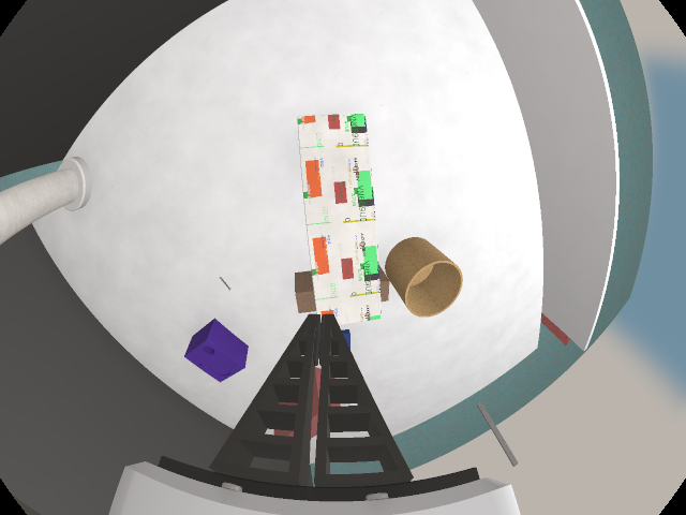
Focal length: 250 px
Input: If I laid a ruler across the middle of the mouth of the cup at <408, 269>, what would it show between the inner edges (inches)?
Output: 3
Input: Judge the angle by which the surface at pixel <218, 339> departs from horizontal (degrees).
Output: 89
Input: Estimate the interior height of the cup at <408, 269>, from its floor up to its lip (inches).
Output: 3
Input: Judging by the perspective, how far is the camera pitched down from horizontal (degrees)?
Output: 63
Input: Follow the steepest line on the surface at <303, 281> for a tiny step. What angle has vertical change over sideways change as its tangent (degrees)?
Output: 90
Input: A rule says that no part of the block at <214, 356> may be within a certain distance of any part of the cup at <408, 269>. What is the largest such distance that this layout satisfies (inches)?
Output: 11
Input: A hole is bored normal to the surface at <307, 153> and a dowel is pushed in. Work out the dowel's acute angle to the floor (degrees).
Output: 75
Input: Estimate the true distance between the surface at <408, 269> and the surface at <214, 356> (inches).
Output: 13
